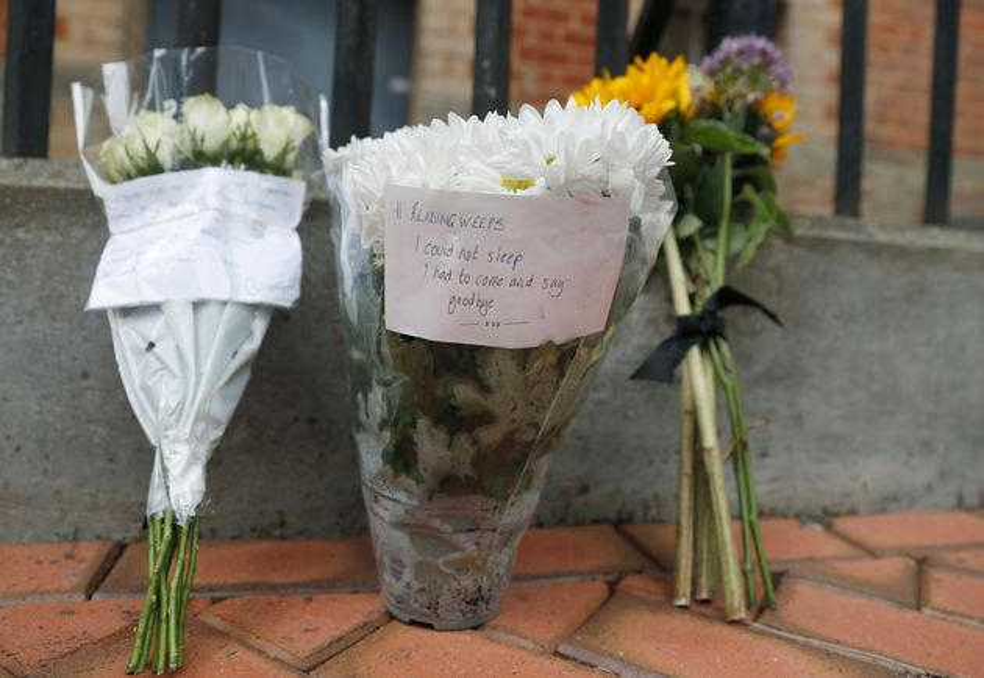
Q1. Is it the bouquet of yellow sunflower at (700, 261) or the handwritten note card at (500, 264) that's closer to the camera?
A1. the handwritten note card

Q2. Tell which is farther away: the clear plastic wrapping at (459, 396) or the spot at pixel (30, 121).
A2. the spot at pixel (30, 121)

Q3. From this vantage point, how far off is the black ribbon bow at (695, 333)?
A3. 0.819 metres

Q4. Is the spot at pixel (844, 456) nearer to the point the photo was taken from than the spot at pixel (469, 422)? True or false?
A4. false

Q5. Estimate the camera's range to the spot at pixel (475, 464).
A5. 0.691 metres

Q6. What is the direct line distance between the clear plastic wrapping at (459, 396) and the spot at pixel (30, 121)?
A6. 0.482 metres

